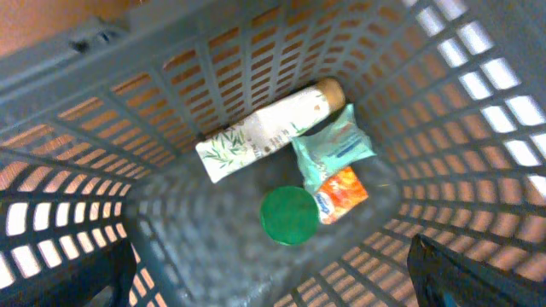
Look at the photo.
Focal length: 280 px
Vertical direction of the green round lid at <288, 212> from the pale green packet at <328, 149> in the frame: down
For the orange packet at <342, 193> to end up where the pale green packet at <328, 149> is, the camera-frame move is 2 cm to the left, 6 cm up and 1 cm back.
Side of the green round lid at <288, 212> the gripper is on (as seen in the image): left
